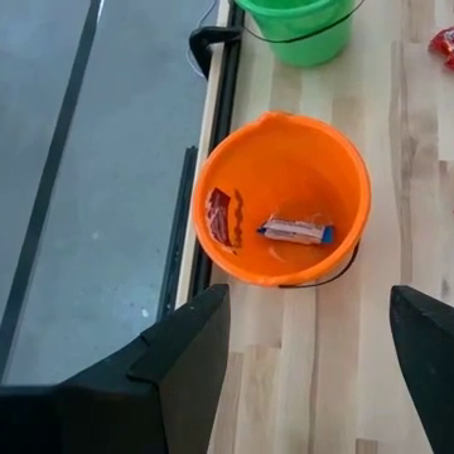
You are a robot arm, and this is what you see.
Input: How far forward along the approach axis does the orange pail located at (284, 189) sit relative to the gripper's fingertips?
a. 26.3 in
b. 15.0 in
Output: b
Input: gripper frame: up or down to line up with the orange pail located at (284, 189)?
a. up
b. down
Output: b
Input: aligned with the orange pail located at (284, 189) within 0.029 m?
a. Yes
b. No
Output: b
